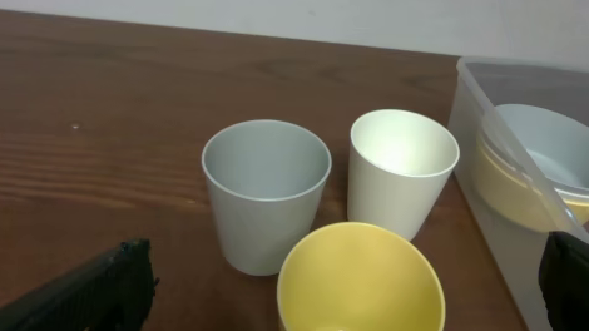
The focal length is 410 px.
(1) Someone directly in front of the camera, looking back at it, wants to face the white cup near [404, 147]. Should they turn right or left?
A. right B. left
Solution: B
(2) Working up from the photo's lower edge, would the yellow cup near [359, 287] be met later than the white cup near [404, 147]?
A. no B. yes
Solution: A
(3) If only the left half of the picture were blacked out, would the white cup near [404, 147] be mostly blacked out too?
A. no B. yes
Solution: A
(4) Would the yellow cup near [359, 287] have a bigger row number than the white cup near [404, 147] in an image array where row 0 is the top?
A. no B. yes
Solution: B
